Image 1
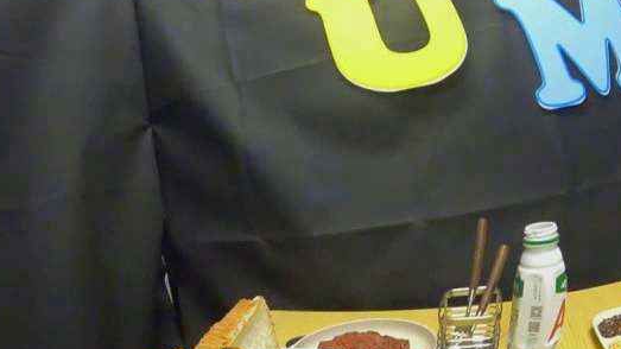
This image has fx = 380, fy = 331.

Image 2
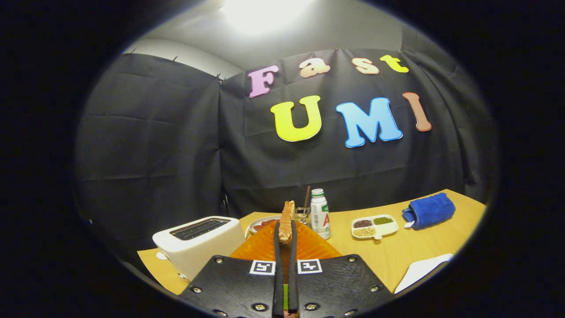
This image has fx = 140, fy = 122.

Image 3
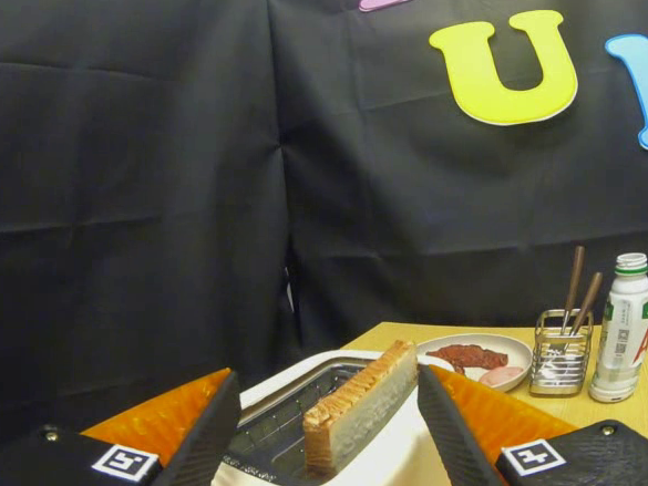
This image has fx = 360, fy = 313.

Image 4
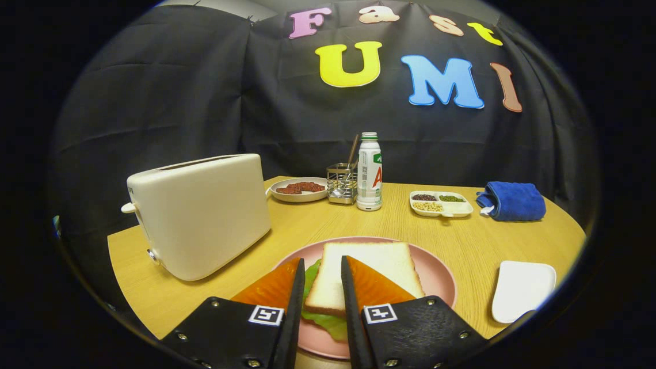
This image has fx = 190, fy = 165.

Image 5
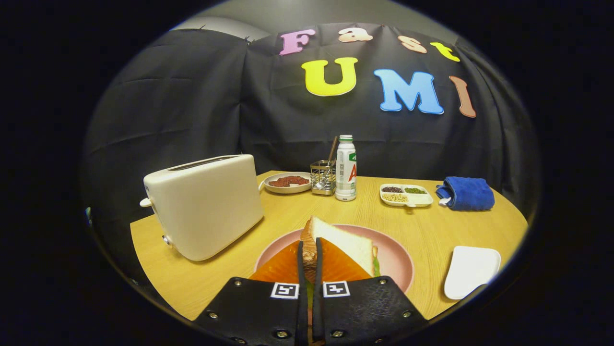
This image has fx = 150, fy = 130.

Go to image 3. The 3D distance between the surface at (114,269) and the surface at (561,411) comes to 71.6 centimeters.
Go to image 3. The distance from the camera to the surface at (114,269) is 55.5 centimeters.
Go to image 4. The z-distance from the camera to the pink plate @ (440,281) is 15.6 centimeters.
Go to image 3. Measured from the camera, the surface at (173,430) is 9.2 centimeters away.
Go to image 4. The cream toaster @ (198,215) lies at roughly 18.5 centimeters from the camera.
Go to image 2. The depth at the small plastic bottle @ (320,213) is 38.7 centimeters.
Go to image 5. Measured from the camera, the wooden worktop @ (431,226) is 24.2 centimeters away.
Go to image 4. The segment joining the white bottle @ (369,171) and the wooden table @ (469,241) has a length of 27.6 centimeters.
